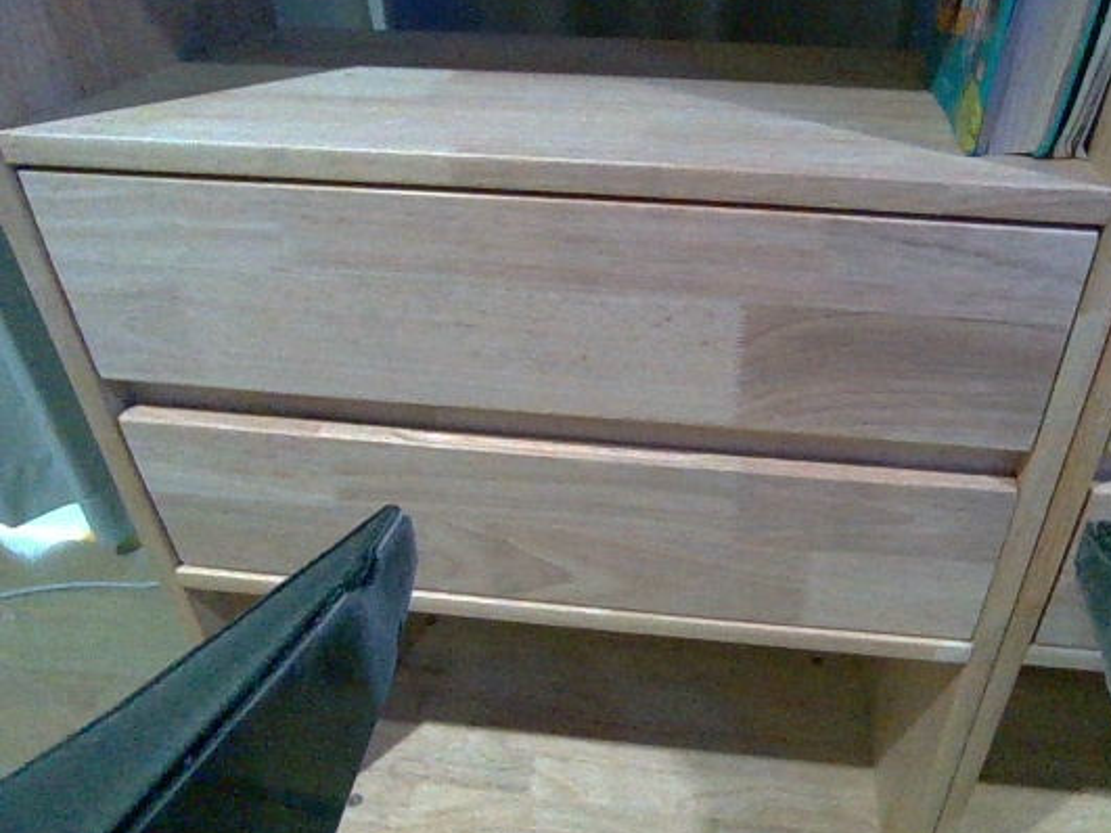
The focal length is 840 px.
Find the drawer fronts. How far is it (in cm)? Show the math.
Pixel: (563, 304)
Edge pixels: (67, 294), (1059, 350)
Apparent span = √((1059 − 67)² + (350 − 294)²) = 994 px
Actual span ≈ 54.5 cm
Depth = focal length × actual span ÷ apparent span = 840 × 54.5 ÷ 994 = 46.1 cm
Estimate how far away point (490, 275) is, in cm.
43.3
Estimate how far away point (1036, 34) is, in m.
0.382
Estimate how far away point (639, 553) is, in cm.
53.1
